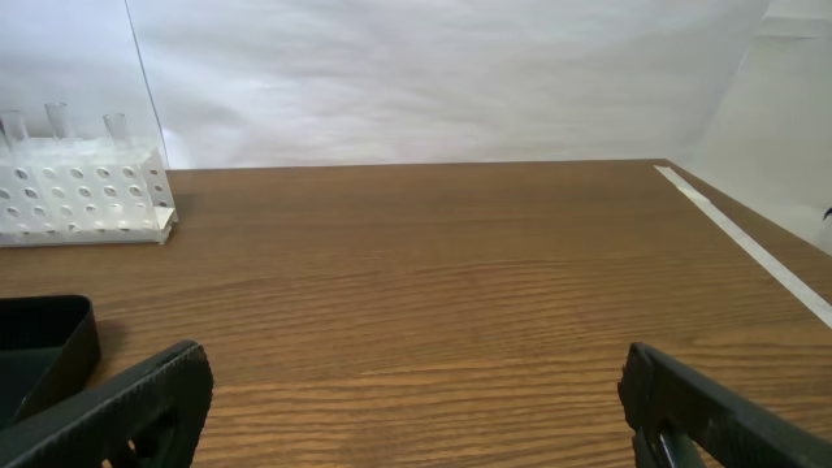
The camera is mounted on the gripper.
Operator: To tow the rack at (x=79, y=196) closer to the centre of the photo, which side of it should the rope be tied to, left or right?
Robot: right
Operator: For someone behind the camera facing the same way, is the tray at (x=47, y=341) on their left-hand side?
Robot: yes
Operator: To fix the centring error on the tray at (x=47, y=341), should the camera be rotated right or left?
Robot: left
